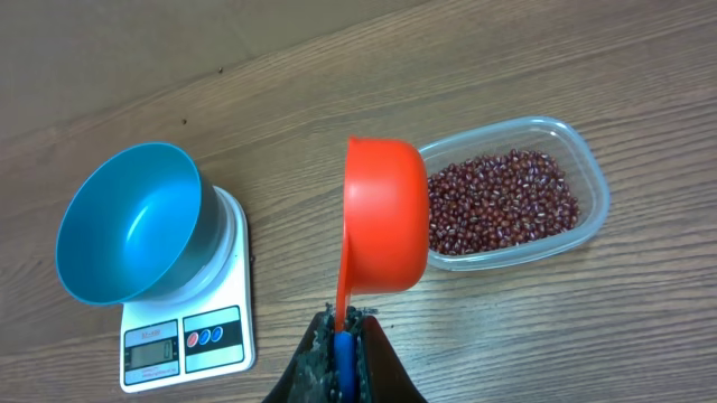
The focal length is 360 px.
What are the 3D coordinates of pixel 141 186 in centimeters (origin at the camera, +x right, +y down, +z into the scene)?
(-24.6, -1.5, 41.7)

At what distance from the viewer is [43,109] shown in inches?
23.11

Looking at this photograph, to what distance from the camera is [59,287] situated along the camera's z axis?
474mm

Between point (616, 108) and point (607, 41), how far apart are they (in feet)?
0.299

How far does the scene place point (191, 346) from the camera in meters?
0.372

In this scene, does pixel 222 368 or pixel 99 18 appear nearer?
pixel 222 368

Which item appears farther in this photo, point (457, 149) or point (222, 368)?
point (222, 368)

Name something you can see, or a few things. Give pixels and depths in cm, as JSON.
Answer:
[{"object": "tub", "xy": [594, 191], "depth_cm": 28.3}, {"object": "scoop", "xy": [387, 213], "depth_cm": 9.2}, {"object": "beans", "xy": [504, 202], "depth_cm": 31.7}]

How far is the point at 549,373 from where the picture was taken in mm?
299

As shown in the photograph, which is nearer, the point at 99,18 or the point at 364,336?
the point at 364,336

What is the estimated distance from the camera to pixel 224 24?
1.640 ft

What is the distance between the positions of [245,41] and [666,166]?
529 mm

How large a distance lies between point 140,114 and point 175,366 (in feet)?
1.305

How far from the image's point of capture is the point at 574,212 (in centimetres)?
30.6

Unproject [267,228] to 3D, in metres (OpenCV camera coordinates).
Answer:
(-0.103, 0.034, 0.426)

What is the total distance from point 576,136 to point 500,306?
0.160 m

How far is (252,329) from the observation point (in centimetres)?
37.2

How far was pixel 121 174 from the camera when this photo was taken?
1.311 feet
